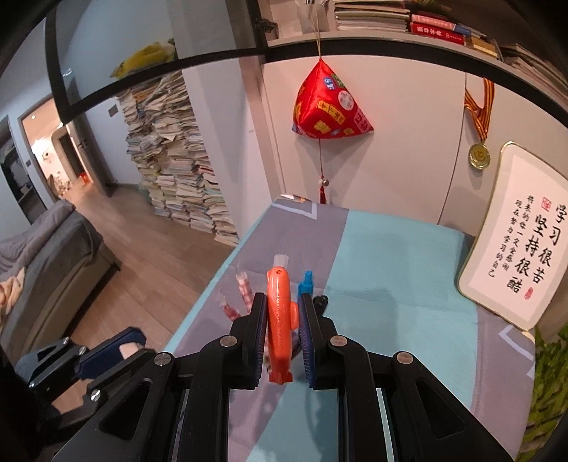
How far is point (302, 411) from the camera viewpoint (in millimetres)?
195

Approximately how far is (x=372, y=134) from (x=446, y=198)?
27.1 centimetres

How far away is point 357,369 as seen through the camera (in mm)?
62

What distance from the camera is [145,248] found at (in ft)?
4.28

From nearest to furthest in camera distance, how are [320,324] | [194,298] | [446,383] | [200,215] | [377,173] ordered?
1. [320,324]
2. [446,383]
3. [377,173]
4. [194,298]
5. [200,215]

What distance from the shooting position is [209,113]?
1.850 ft

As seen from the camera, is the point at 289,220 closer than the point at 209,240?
Yes

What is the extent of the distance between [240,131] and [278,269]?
22.52 inches

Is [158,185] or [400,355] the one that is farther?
[158,185]

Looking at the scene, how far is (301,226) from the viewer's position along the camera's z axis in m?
0.41

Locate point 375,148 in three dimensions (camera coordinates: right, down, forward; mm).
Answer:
(239, -242, 492)

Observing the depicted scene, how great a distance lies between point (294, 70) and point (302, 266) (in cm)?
47.9

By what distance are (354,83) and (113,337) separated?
589 mm

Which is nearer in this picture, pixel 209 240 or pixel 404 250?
pixel 404 250

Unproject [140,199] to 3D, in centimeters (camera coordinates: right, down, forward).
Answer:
(-147.8, -45.3, 189.7)

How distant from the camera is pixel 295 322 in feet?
0.38

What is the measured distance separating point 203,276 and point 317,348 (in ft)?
3.51

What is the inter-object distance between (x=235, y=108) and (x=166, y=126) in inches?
21.04

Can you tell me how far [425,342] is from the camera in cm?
22.0

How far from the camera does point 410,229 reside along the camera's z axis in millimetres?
358

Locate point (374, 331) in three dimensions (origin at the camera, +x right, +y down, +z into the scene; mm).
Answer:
(119, 115, 249)

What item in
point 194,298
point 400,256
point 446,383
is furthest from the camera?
point 194,298

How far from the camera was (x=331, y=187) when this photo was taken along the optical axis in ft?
2.12
